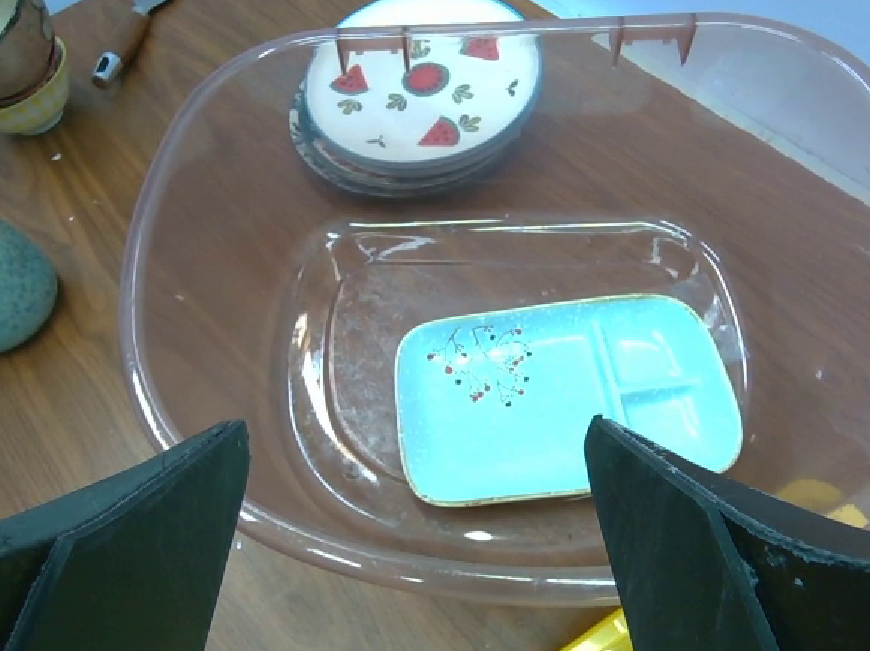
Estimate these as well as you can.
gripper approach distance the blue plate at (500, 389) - 17 cm
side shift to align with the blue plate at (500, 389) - 6 cm to the right
